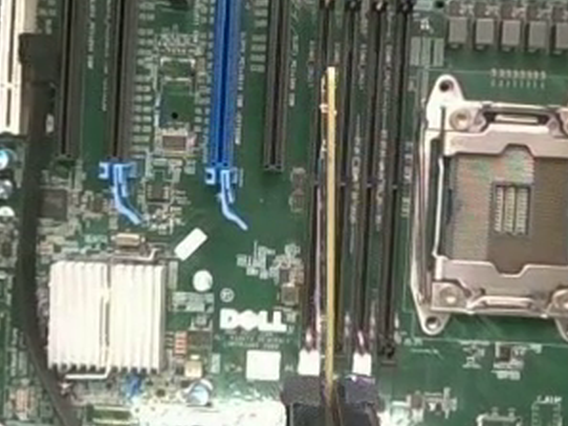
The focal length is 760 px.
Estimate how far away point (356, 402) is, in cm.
14.6
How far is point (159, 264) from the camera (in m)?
0.303
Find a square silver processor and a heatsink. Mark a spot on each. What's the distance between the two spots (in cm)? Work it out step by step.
Square silver processor: pixel (513, 176), depth ~ 29.8 cm
Heatsink: pixel (106, 302), depth ~ 29.8 cm
Offset across the image ~ 16.9 cm
Depth offset = 29.8 - 29.8 = 0.0 cm
Total distance = sqrt(offset across the image**2 + depth offset**2) = sqrt(16.9**2 + 0.0**2) = 16.9 cm
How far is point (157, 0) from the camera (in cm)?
30.0
